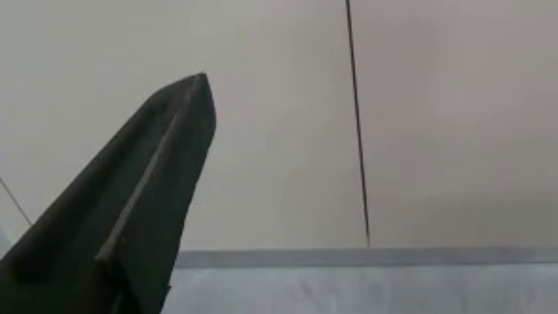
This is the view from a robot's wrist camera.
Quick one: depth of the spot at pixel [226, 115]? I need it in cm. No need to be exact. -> 59 centimeters
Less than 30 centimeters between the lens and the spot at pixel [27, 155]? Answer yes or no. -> no
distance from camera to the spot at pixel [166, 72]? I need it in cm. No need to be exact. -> 56 centimeters
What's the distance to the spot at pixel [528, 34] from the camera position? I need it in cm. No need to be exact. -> 48 centimeters
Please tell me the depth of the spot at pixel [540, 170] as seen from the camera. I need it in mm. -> 585 millimeters
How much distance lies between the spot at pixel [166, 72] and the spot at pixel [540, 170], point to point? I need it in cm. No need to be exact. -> 37 centimeters
